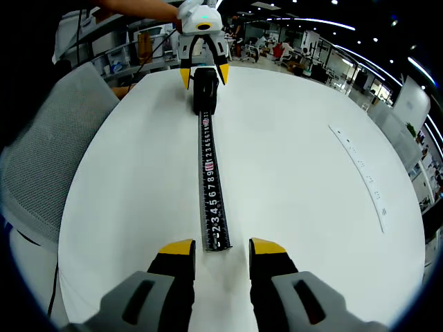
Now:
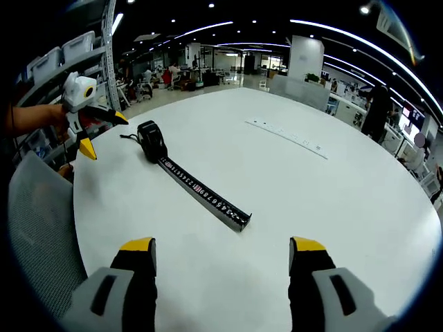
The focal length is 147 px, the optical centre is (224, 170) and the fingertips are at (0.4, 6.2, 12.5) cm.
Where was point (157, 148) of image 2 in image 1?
[205, 98]
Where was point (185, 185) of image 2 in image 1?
[201, 154]
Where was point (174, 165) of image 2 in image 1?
[210, 126]
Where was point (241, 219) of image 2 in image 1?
[219, 241]
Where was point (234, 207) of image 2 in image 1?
[223, 220]
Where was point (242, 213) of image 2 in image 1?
[226, 235]
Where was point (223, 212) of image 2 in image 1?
[207, 216]
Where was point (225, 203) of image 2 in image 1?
[219, 206]
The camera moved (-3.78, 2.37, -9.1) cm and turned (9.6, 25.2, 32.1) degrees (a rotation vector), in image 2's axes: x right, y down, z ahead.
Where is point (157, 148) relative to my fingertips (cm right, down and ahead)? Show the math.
Same point in image 1: (205, 98)
Lens distortion: small
With the camera's turn undone = (205, 98) rotated by (-9.6, -25.2, -32.1) degrees = (100, 157)
Disparity in x = 100 − 157 = -57 px
Pixels from centre = 100 − 224 = -124 px
Depth = (focal length × move right − pixels from centre × move ahead) ÷ disparity = (147 × (-3.78) − (-124) × (-9.1)) ÷ (-57) = (-555.66 − 1128.4) ÷ (-57) = -1684.06 ÷ (-57) = 29.5 cm
Right of the camera ≈ -14.7 cm
Down from the camera ≈ -5.0 cm
From the fingertips = (right, down, depth) − fingertips = (-14.7, -5.0, 29.5) − (0.4, 6.2, 12.5) = (-15.1, -11.2, 17.0) cm
Between the fingers? no
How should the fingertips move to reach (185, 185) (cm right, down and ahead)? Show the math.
Same point in image 1: (201, 154)
Lens distortion: small
With the camera's turn undone = (201, 154) rotated by (-9.6, -25.2, -32.1) degrees = (129, 215)
Disparity in x = 129 − 185 = -56 px
Pixels from centre = 129 − 224 = -95 px
Depth = (focal length × move right − pixels from centre × move ahead) ÷ disparity = (147 × (-3.78) − (-95) × (-9.1)) ÷ (-56) = (-555.66 − 864.5) ÷ (-56) = -1420.16 ÷ (-56) = 25.4 cm
Right of the camera ≈ -6.9 cm
Down from the camera ≈ 2.6 cm
From the fingertips = (right, down, depth) − fingertips = (-6.9, 2.6, 25.4) − (0.4, 6.2, 12.5) = (-7.3, -3.6, 12.9) cm
Between the fingers? no
